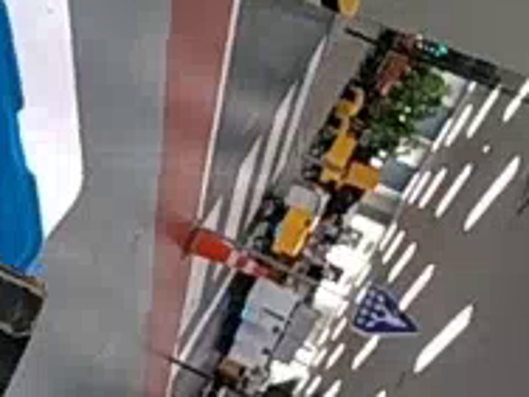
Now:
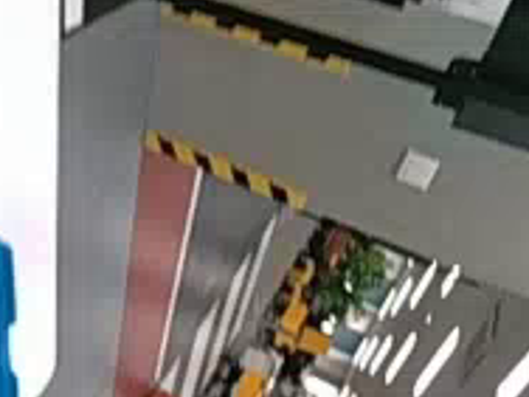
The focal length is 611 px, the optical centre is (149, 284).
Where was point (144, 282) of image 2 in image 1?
[183, 117]
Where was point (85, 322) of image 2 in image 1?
[122, 159]
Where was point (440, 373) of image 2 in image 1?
[495, 203]
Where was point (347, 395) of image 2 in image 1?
[394, 233]
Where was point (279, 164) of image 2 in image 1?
out of view
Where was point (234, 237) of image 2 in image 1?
[278, 66]
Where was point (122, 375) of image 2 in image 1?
[163, 218]
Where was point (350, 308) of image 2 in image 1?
[401, 140]
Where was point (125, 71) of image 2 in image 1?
out of view
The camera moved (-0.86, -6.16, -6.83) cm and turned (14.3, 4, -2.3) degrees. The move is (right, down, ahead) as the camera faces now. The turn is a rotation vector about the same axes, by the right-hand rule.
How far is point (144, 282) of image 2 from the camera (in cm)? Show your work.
Match in image 1: (183, 117)
Lens distortion: small
Without the rotation = (183, 117) rotated by (-14.3, -4, 2.3) degrees = (143, 274)
Disparity in y = 274 - 282 = -8 px, too small to triangulate
Depth ≈ 399.2 cm
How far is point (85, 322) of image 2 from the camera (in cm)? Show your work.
Match in image 1: (122, 159)
Lens distortion: small
Without the rotation = (122, 159) rotated by (-14.3, -4, 2.3) degrees = (82, 311)
Disparity in y = 311 - 322 = -11 px
Pixels from centre = 311 - 284 = 27 px
Depth = (focal length × move down - pixels from centre × move ahead) / disparity = (611 × (-6.16) - 27 × (-6.83)) / (-11) = (-3763.76 - (-184.41)) / (-11) = -3579.35 / (-11) = 325.4 cm
